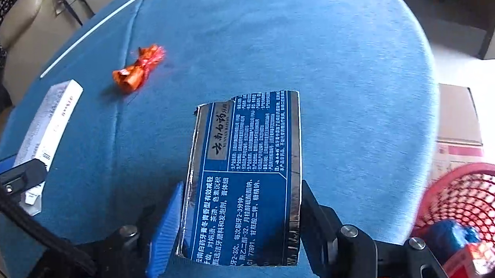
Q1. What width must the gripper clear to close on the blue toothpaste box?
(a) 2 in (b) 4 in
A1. a

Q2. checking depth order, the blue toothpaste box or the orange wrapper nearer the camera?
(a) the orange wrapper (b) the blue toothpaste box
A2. b

